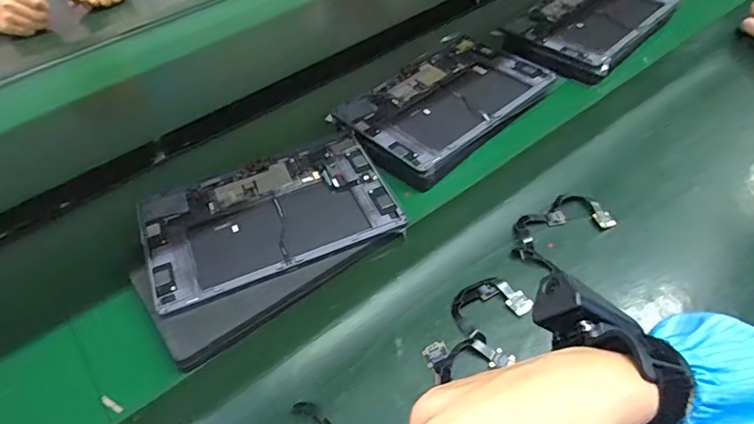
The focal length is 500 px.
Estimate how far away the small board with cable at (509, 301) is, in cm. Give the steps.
Opposite edges: (453, 319), (523, 291)
True span ≈ 7.2 cm
Apparent span = √((523 - 453)² + (319 - 291)²) = 75 px
Depth = focal length × true span / apparent span = 500 × 7.2 / 75 = 48.0 cm
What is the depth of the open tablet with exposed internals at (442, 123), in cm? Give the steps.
Opposite edges: (376, 165), (513, 55)
True span ≈ 23.3 cm
Apparent span = √((513 - 376)² + (165 - 55)²) = 176 px
Depth = focal length × true span / apparent span = 500 × 23.3 / 176 = 66.2 cm
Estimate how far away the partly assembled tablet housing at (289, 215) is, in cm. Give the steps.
Opposite edges: (144, 263), (381, 176)
True span ≈ 27.3 cm
Apparent span = √((381 - 144)² + (263 - 176)²) = 252 px
Depth = focal length × true span / apparent span = 500 × 27.3 / 252 = 54.2 cm
